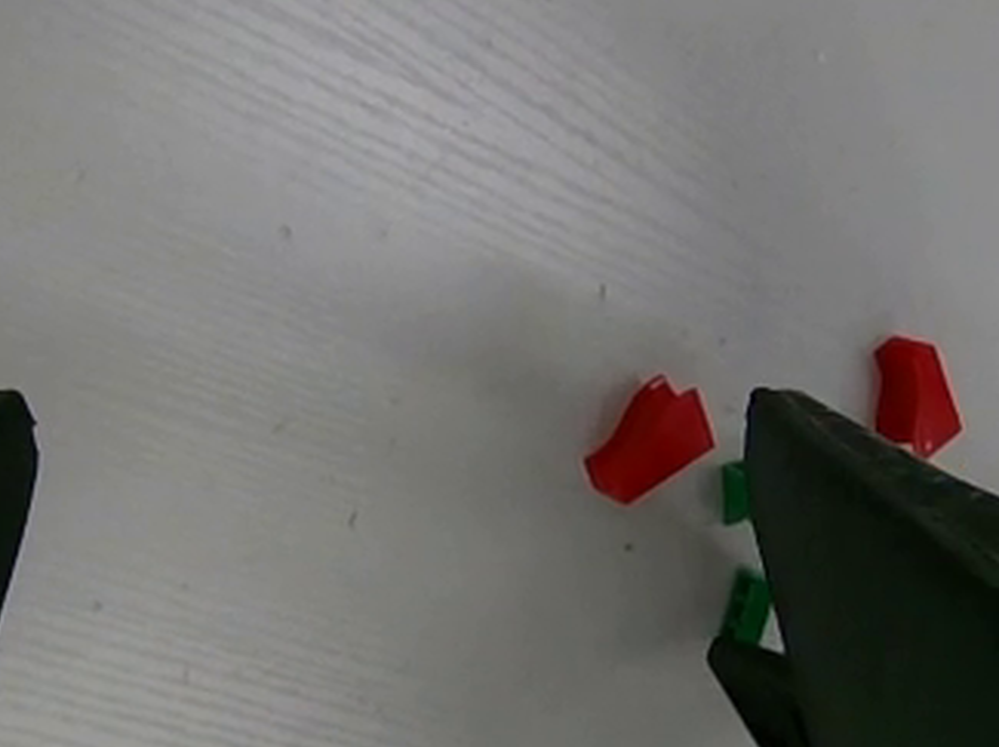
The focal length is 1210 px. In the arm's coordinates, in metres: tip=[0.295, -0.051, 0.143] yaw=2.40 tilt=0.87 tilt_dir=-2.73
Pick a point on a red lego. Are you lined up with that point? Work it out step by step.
Red lego: at (659, 434)
Going straight down, the gripper lands at: (145, 298)
Error right in the picture ≈ 0.130 m
Error up in the picture ≈ -0.043 m
Picture right, in the arm's axes = (cos(yaw), sin(yaw)) = (cos(2.40), sin(2.40)) = (-0.737, 0.675)
Picture up, in the arm's axes = (-sin(yaw), cos(yaw)) = (-0.675, -0.737)
Move = error right × picture right + error up × picture up = 0.130 × (-0.737, 0.675) + (-0.043) × (-0.675, -0.737) = (-0.067, 0.119) m
New position = tip + move = (0.295, -0.051) + (-0.067, 0.119) = (0.228, 0.068) m
Length of the move = √((-0.067)² + 0.119²) = 0.137 m
Lined up (within 0.02 m)? 0.137 ≥ 0.02, so no
